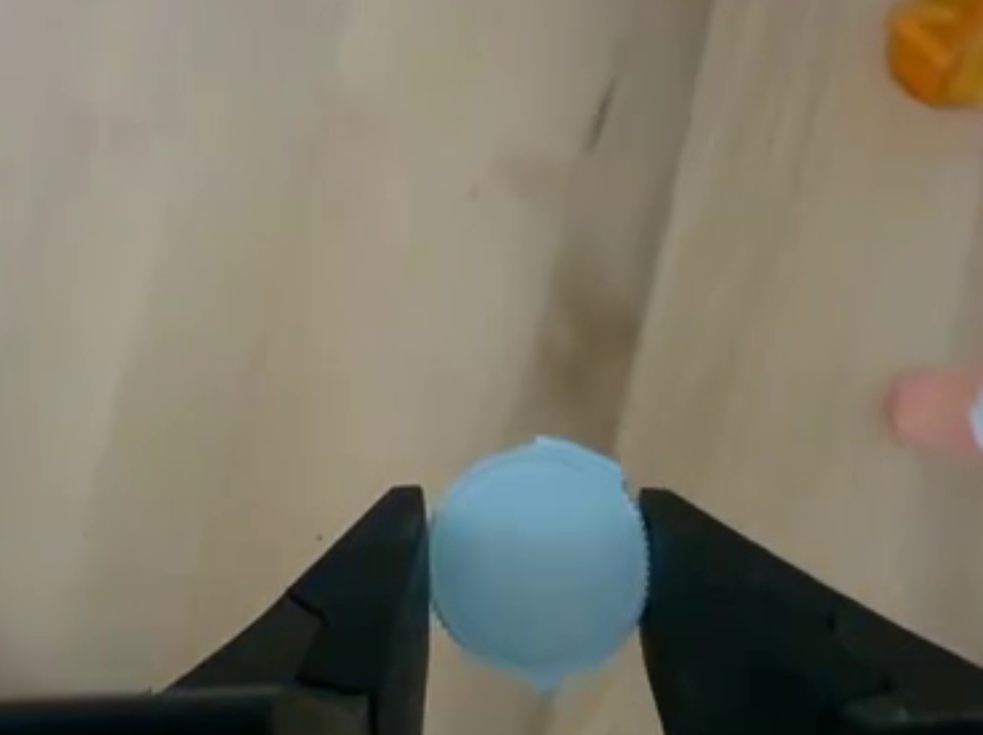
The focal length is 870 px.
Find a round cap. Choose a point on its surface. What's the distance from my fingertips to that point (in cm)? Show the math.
Where the fingertips would meet: at (537, 539), depth ~ 11.0 cm
Round cap: at (536, 536), depth ~ 10.1 cm
Ahead = object depth - fingertip depth = 10.1 - 11.0 = -0.9 cm
Right of the fingertips ~ -0.1 cm
Down from the fingertips ~ -0.2 cm
Distance = sqrt(ahead**2 + right**2 + down**2) = sqrt((-0.9)**2 + (-0.1)**2 + (-0.2)**2) = 0.9 cm
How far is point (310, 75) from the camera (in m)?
0.31
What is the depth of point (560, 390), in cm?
30.1
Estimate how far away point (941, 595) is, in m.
0.25
